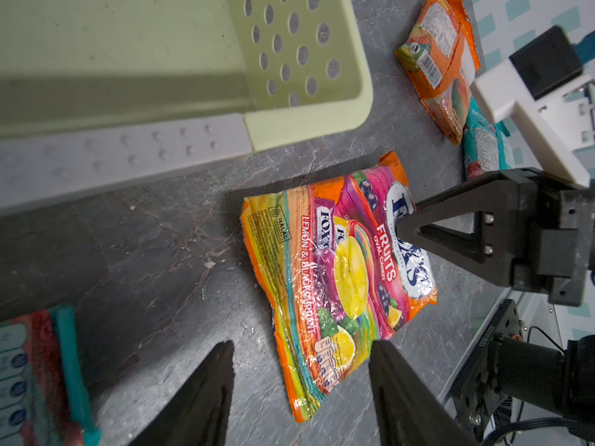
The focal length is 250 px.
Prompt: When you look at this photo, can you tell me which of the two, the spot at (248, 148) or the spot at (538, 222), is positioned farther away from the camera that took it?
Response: Probably the spot at (538, 222).

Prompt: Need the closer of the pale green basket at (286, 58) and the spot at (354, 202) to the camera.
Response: the pale green basket at (286, 58)

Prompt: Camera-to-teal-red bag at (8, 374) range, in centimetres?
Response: Roughly 9.1 cm.

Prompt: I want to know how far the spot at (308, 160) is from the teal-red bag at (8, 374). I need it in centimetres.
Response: I'd say 17.9 cm.

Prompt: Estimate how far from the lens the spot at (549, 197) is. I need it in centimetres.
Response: I'd estimate 14.6 cm.

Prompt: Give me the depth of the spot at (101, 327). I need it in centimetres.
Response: Depth: 11.7 cm.

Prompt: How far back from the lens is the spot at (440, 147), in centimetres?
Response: Looks like 30.8 cm.

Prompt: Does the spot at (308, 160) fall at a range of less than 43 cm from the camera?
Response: Yes.

